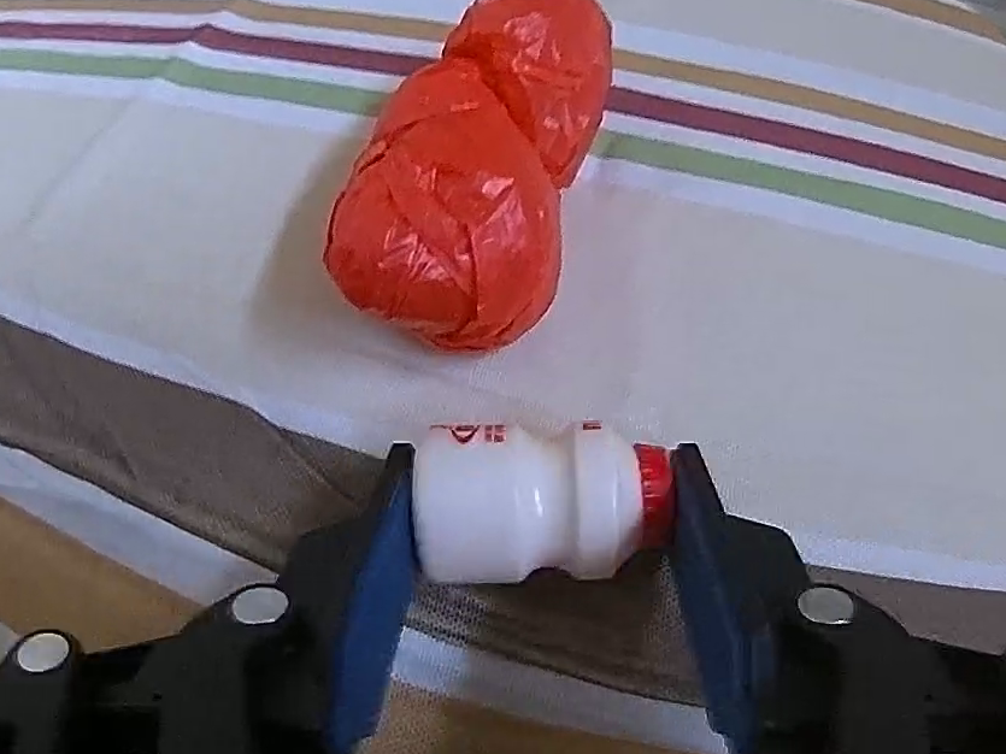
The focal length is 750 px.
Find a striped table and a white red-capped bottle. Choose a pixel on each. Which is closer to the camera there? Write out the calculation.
Striped table: pixel (906, 348), depth ~ 15.0 cm
White red-capped bottle: pixel (531, 511), depth ~ 10.4 cm
Compare the depths: 10.4 < 15.0
Answer: white red-capped bottle
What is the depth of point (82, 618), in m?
0.105
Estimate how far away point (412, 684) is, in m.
0.105
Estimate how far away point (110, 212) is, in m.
0.169
